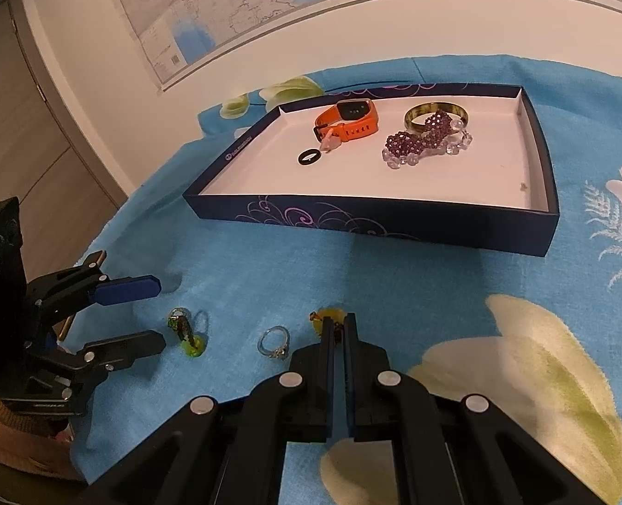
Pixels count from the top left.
Point (311, 432) is less than 9 centimeters from camera, true?
[A] Yes
[B] No
Answer: A
does point (274, 308) sit closer to the lens than point (377, 430) does
[A] No
[B] Yes
Answer: A
How far into the scene is point (149, 191), counting from the camera?
[A] 6.1 centimeters
[B] 41.6 centimeters
[C] 11.6 centimeters
[D] 22.0 centimeters
Answer: B
For this image, determine the depth of point (326, 384).
[A] 15.4 centimeters
[B] 3.8 centimeters
[C] 30.9 centimeters
[D] 7.6 centimeters
Answer: D
